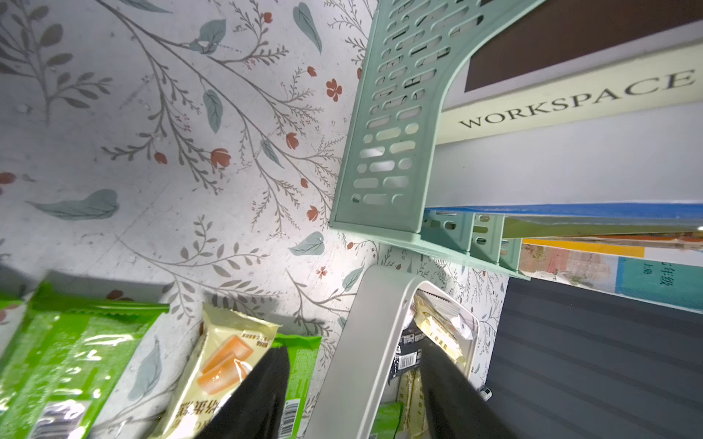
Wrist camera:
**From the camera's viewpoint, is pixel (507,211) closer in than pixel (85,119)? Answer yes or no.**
no

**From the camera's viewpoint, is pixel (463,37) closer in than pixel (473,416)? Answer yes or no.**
no

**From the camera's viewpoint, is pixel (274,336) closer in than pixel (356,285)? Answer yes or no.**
yes

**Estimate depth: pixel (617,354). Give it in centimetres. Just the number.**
48.4

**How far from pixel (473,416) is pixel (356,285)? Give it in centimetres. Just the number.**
18.7

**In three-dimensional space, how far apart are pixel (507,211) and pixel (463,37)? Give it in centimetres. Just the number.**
11.1

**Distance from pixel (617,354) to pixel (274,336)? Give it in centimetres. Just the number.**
68.1

